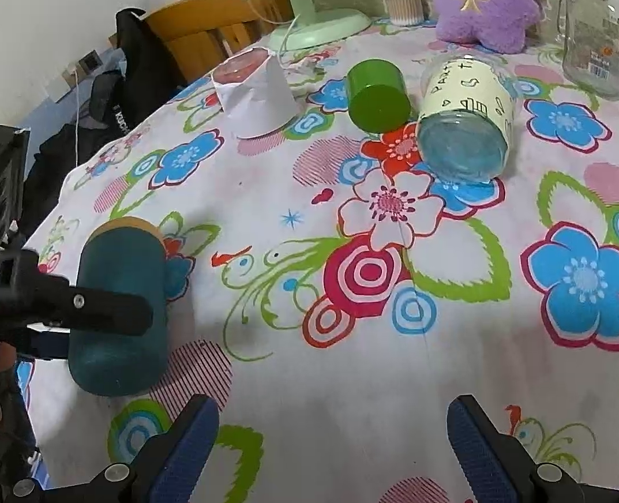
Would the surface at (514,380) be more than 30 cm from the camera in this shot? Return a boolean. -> false
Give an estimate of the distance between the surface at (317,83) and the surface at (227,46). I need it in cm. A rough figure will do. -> Somewhere around 66 cm.
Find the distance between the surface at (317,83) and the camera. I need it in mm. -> I'd estimate 376 mm.
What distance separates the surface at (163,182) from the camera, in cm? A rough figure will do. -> Close to 34 cm.
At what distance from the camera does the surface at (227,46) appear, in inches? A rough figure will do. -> The surface at (227,46) sits about 34 in away.
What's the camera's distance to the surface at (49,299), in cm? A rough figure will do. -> Looks like 11 cm.
